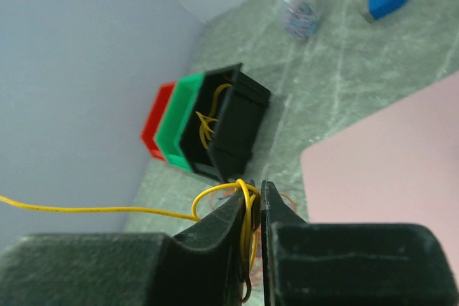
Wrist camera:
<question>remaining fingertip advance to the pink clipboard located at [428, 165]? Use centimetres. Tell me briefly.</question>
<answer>7.0 centimeters forward.</answer>
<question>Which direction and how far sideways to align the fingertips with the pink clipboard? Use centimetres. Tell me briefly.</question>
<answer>14.9 centimeters to the right.</answer>
